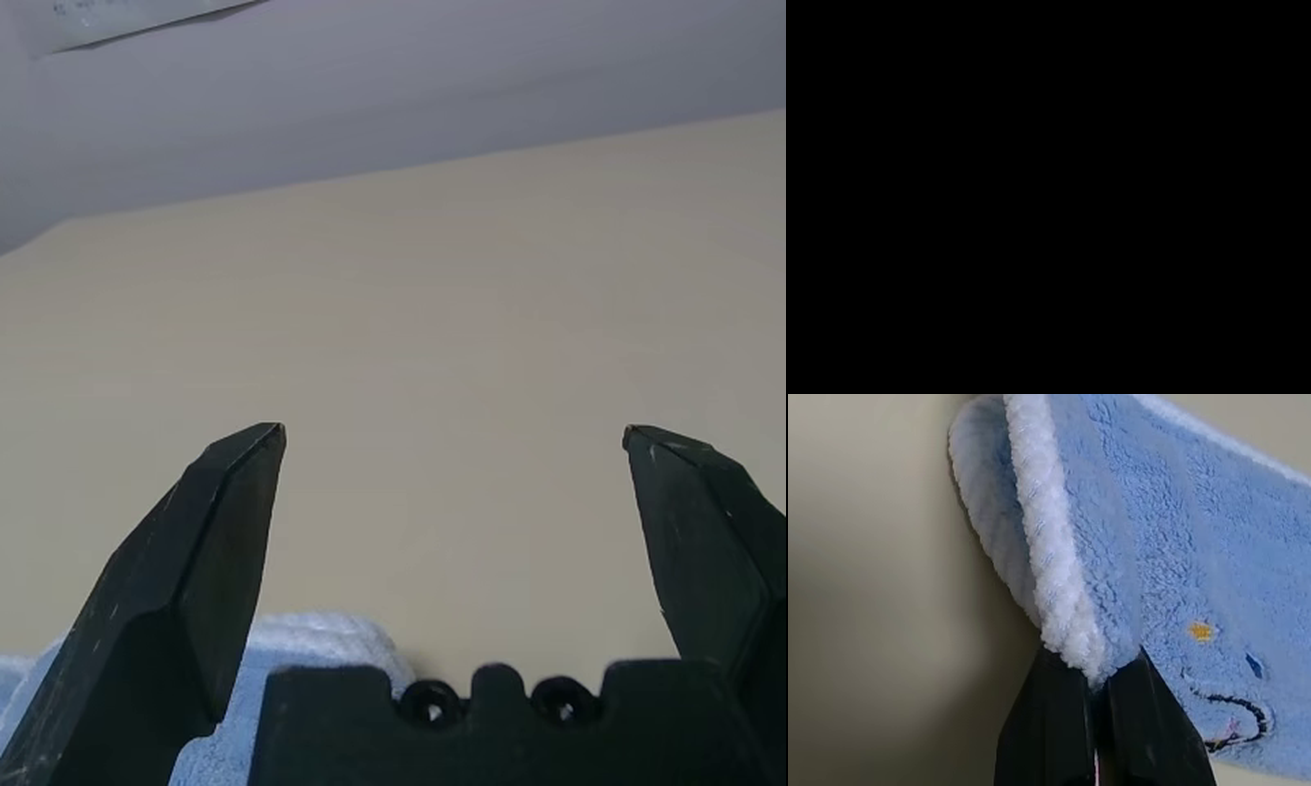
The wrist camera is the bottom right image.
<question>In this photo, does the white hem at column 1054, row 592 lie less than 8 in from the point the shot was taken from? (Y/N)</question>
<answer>Y</answer>
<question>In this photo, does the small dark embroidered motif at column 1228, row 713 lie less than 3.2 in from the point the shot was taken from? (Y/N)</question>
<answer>N</answer>
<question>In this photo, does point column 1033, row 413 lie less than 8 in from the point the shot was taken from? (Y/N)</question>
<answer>Y</answer>
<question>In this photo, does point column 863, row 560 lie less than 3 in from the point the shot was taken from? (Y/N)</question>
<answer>N</answer>
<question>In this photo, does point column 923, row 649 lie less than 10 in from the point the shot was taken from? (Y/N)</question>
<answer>Y</answer>
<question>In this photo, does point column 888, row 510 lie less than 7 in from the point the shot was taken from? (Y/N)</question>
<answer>Y</answer>
